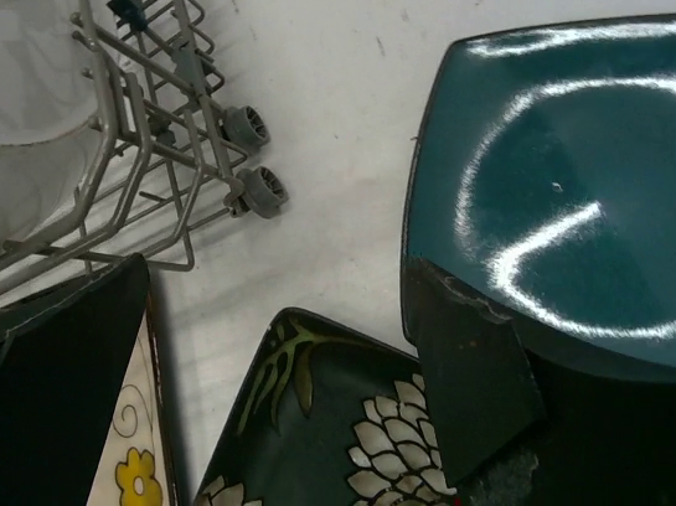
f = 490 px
Relative to the black floral plate at x=328, y=426, the gripper is on the left.
In this photo, the way the black floral plate at x=328, y=426 must go, left or right, to reach the rack at x=154, y=66 is left.
If the teal plate at x=551, y=186 were picked up and set down at the rack at x=154, y=66, it would have traveled across the image to the left.
